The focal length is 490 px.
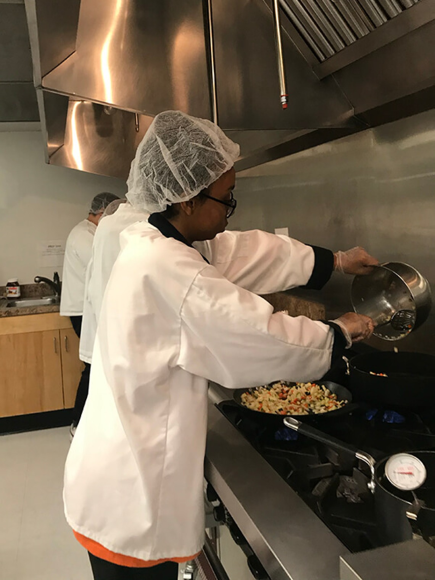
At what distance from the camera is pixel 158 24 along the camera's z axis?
4.53 ft

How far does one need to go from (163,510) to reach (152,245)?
0.50m

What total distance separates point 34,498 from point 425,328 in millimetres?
1969

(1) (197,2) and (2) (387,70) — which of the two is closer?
(2) (387,70)

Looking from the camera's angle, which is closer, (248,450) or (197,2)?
(248,450)

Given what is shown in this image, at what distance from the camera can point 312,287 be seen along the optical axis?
4.28 feet

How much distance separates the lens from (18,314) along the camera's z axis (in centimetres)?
302

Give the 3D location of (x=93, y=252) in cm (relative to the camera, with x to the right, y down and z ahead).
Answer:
(-57, -17, 225)

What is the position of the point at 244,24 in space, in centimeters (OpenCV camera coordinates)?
(7, -74, 138)

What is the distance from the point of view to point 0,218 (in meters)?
3.58

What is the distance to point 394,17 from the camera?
3.41ft

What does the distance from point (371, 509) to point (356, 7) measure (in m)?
1.03

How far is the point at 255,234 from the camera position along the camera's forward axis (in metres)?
1.34

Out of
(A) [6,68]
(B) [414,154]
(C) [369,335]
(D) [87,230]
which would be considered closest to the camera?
(C) [369,335]

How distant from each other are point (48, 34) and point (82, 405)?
2.24 meters

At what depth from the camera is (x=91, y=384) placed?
3.58ft

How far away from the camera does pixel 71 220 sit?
3.75 metres

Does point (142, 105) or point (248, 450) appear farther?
point (142, 105)

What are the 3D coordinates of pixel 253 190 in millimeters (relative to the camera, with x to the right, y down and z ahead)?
(164, -450, 2225)

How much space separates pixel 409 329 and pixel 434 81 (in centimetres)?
55

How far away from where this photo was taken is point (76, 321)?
305 cm

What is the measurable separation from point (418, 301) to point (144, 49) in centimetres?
99

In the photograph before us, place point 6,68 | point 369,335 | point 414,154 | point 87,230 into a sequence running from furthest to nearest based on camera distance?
point 87,230, point 6,68, point 414,154, point 369,335
